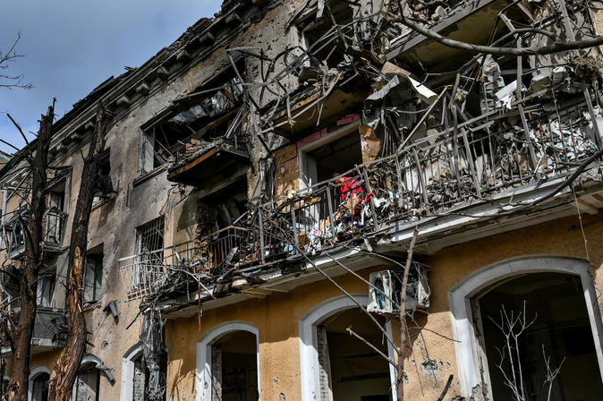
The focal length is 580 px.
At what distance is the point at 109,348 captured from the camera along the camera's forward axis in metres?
14.0

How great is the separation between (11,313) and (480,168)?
13.5 m

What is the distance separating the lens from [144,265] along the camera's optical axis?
13705 millimetres

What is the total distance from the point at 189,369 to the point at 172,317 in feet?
4.08

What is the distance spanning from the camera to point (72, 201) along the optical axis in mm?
17535

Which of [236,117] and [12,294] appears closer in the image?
[236,117]

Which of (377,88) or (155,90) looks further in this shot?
(155,90)

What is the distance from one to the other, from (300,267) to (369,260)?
1.21m

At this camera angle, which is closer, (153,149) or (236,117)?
(236,117)

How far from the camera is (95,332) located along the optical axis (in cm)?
1475

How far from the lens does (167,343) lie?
12600 millimetres

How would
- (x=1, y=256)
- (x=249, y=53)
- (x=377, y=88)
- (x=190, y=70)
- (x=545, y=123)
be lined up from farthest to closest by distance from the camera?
(x=1, y=256) → (x=190, y=70) → (x=249, y=53) → (x=377, y=88) → (x=545, y=123)

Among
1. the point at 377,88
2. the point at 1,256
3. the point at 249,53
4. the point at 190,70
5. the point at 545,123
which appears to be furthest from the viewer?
the point at 1,256

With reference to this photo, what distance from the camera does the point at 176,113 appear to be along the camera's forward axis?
1520 centimetres

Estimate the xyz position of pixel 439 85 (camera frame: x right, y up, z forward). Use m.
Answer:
(2.50, 2.09, 10.70)

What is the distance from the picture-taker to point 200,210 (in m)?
13.5

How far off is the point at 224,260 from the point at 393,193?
3985mm

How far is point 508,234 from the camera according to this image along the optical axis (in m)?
8.25

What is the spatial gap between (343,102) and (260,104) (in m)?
2.66

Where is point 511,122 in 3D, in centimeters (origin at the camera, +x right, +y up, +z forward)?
(284, 106, 805)

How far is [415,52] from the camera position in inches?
405

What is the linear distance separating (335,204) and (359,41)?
307 centimetres

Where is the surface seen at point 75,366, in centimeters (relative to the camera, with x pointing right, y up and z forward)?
(-382, -281, 946)
